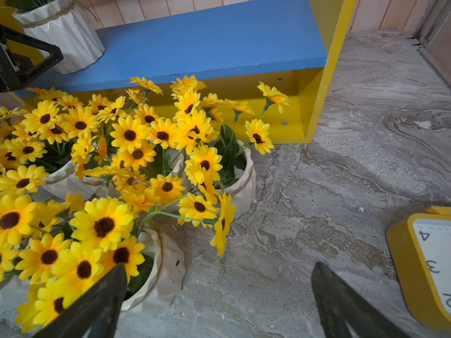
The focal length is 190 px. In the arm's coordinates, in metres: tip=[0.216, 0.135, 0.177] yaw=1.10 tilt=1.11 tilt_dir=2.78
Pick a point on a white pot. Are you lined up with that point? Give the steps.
White pot: at (162, 285)
Where the gripper would land if it went straight down: (249, 299)
Error right in the image ≈ -0.087 m
Error up in the image ≈ 0.007 m
Image right, in the arm's axes = (cos(yaw), sin(yaw)) = (cos(1.10), sin(1.10)) = (0.454, 0.891)
Image up, in the arm's axes = (-sin(yaw), cos(yaw)) = (-0.891, 0.454)
Move = error right × image right + error up × image up = -0.087 × (0.454, 0.891) + 0.007 × (-0.891, 0.454) = (-0.046, -0.074) m
Goal = tip + move = (0.216, 0.135) + (-0.046, -0.074) = (0.170, 0.061) m
Length of the move = √((-0.046)² + (-0.074)²) = 0.087 m
Lined up (within 0.02 m)? 0.087 ≥ 0.02, so no
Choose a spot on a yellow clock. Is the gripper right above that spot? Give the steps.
Yellow clock: at (444, 243)
Where the gripper would land if it went straight down: (249, 299)
Error right in the image ≈ 0.207 m
Error up in the image ≈ 0.044 m
Image right, in the arm's axes = (cos(yaw), sin(yaw)) = (cos(1.10), sin(1.10)) = (0.454, 0.891)
Image up, in the arm's axes = (-sin(yaw), cos(yaw)) = (-0.891, 0.454)
Move = error right × image right + error up × image up = 0.207 × (0.454, 0.891) + 0.044 × (-0.891, 0.454) = (0.055, 0.204) m
Goal = tip + move = (0.216, 0.135) + (0.055, 0.204) = (0.271, 0.339) m
Length of the move = √(0.055² + 0.204²) = 0.211 m
Lined up (within 0.02 m)? 0.211 ≥ 0.02, so no
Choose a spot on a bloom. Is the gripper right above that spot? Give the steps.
Bloom: at (256, 128)
Where the gripper would land if it went straight down: (249, 299)
Error right in the image ≈ 0.029 m
Error up in the image ≈ 0.137 m
Image right, in the arm's axes = (cos(yaw), sin(yaw)) = (cos(1.10), sin(1.10)) = (0.454, 0.891)
Image up, in the arm's axes = (-sin(yaw), cos(yaw)) = (-0.891, 0.454)
Move = error right × image right + error up × image up = 0.029 × (0.454, 0.891) + 0.137 × (-0.891, 0.454) = (-0.109, 0.088) m
Goal = tip + move = (0.216, 0.135) + (-0.109, 0.088) = (0.107, 0.223) m
Length of the move = √((-0.109)² + 0.088²) = 0.140 m
Lined up (within 0.02 m)? 0.140 ≥ 0.02, so no
